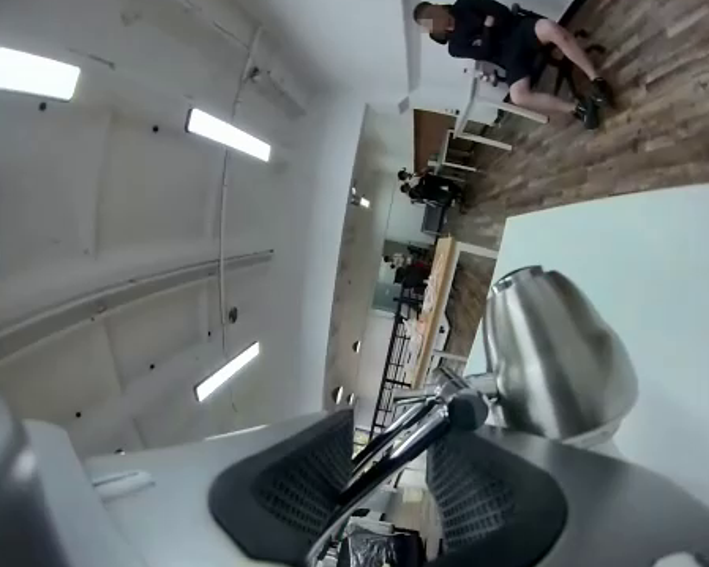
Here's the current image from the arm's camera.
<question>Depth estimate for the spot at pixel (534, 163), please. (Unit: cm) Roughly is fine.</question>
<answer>176</answer>
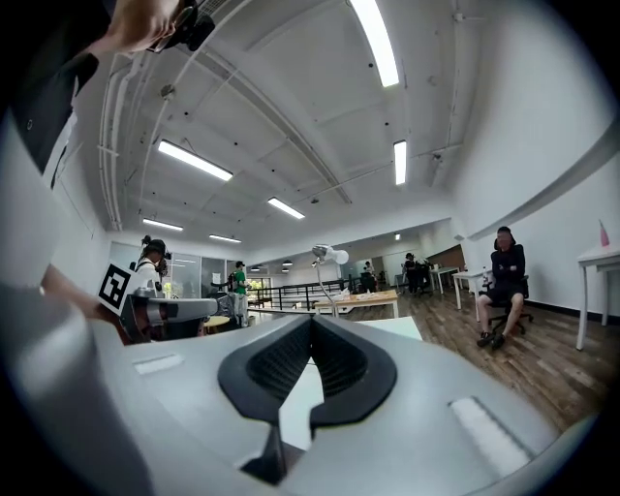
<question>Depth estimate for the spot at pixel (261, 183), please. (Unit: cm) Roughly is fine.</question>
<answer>352</answer>
